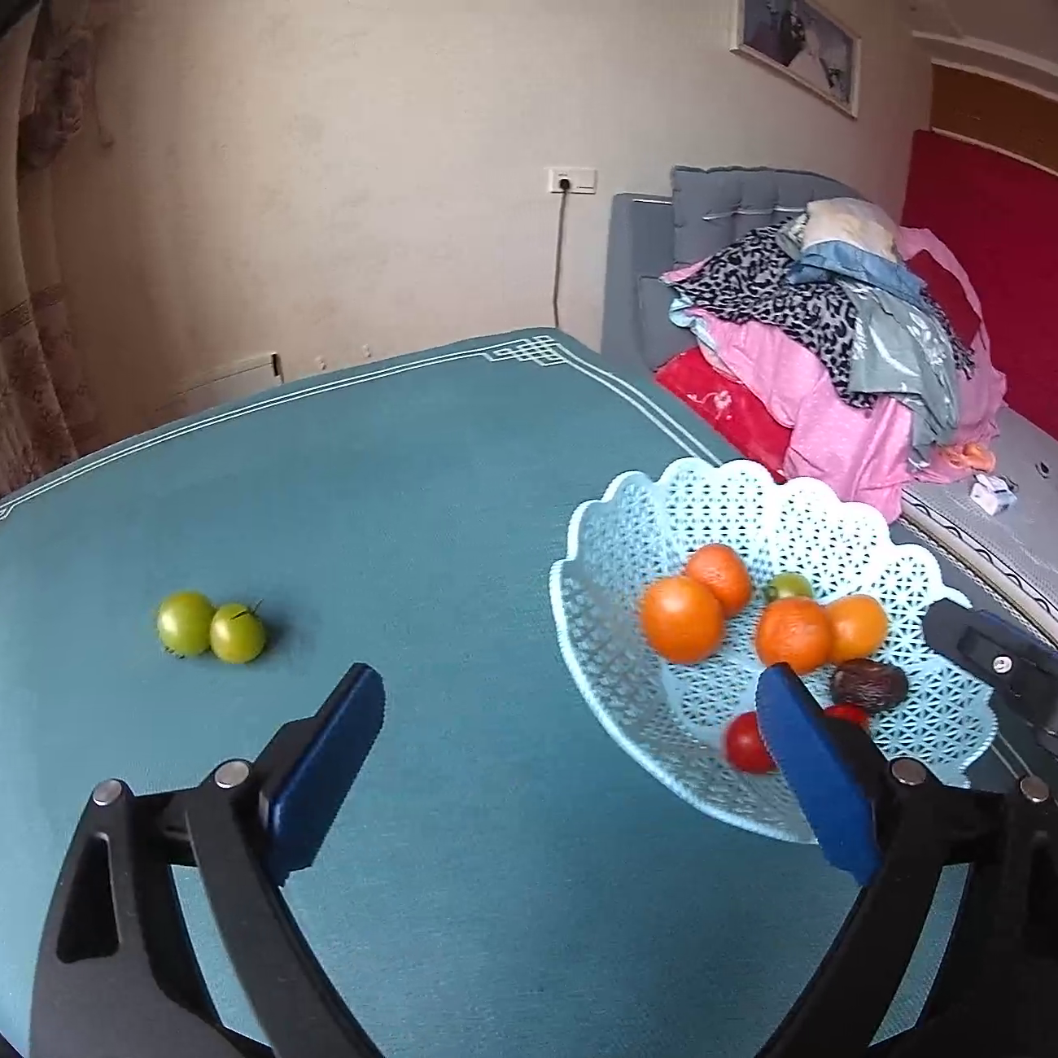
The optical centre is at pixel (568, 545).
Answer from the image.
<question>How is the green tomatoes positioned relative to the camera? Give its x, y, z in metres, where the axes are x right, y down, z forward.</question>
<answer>-0.168, 0.045, 0.198</answer>
